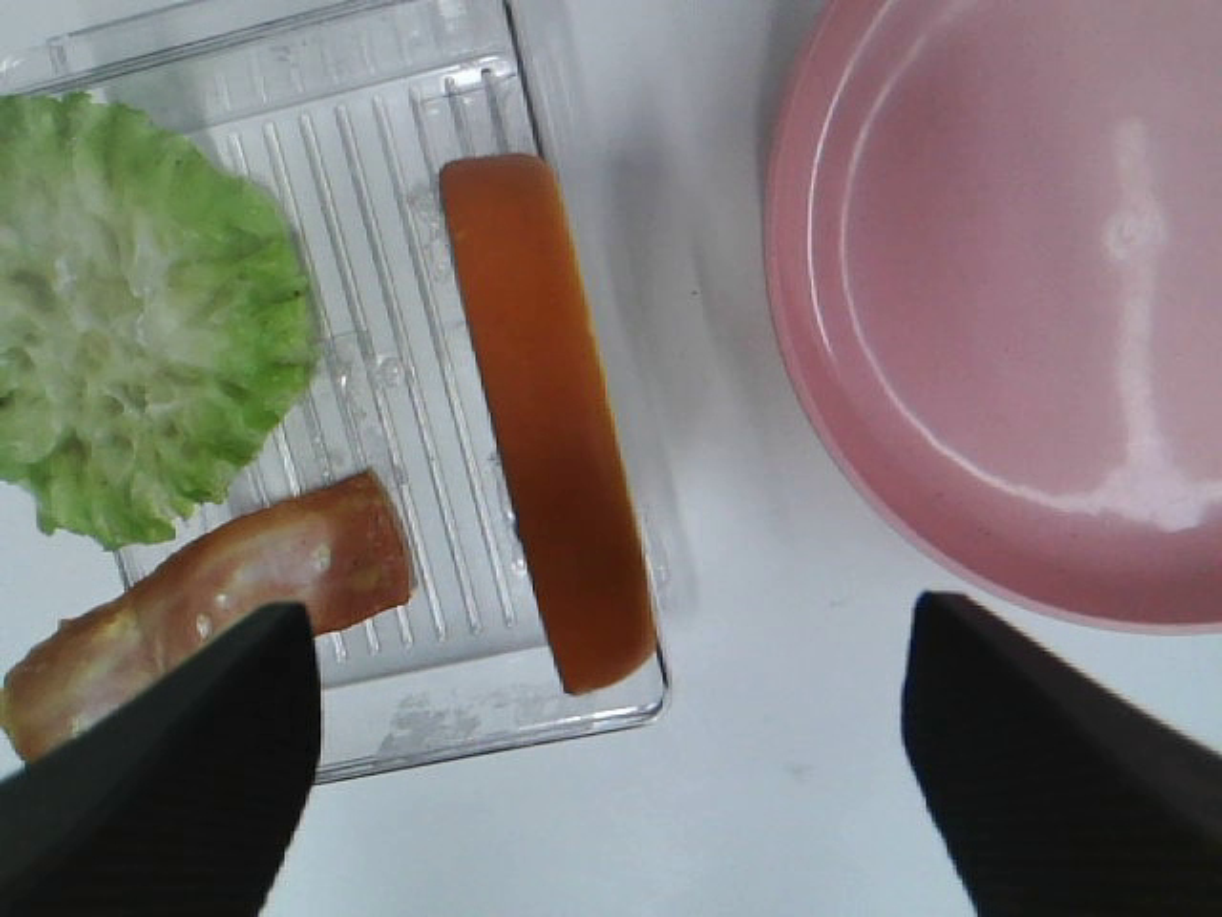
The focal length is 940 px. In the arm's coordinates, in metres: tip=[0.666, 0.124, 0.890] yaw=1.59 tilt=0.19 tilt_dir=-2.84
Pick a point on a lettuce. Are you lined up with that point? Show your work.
Lettuce: pixel (159, 333)
Spot straight below the gripper: (614, 580)
Error right in the picture ≈ -0.130 m
Error up in the picture ≈ 0.026 m
Picture right, in the arm's axes = (cos(yaw), sin(yaw)) = (cos(1.59), sin(1.59)) = (-0.019, 1.000)
Picture up, in the arm's axes = (-sin(yaw), cos(yaw)) = (-1.000, -0.019)
Move = error right × picture right + error up × picture up = -0.130 × (-0.019, 1.000) + 0.026 × (-1.000, -0.019) = (-0.024, -0.130) m
Target = tip + move = (0.666, 0.124) + (-0.024, -0.130) = (0.642, -0.006) m
Distance to move = √((-0.024)² + (-0.130)²) = 0.132 m
Lined up (within 0.02 m)? 0.132 ≥ 0.02, so no
